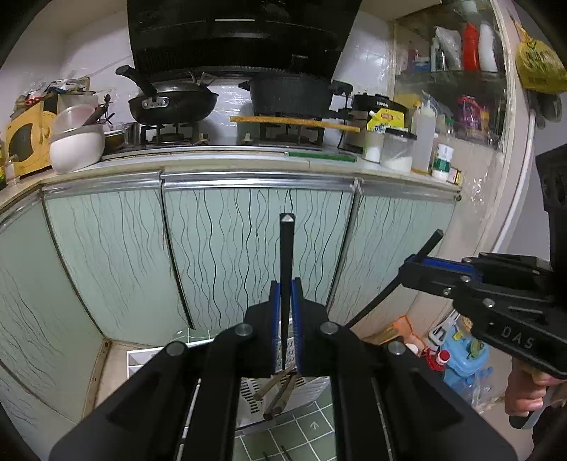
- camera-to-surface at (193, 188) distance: 43.4 cm
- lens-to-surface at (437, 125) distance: 54.7 cm
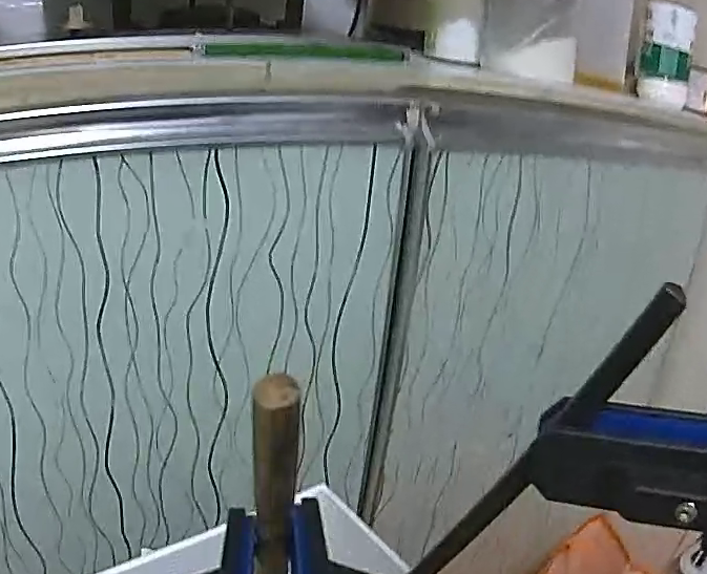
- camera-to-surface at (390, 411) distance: 61.0 cm
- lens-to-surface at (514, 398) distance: 67.6 cm
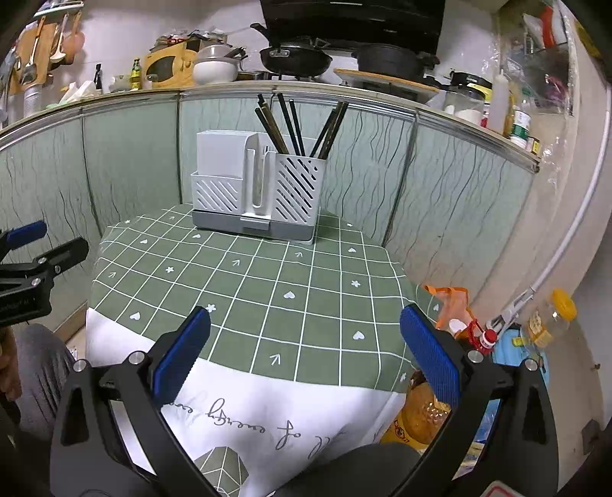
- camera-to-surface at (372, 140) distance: 61.6 cm
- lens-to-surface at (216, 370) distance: 21.3 cm
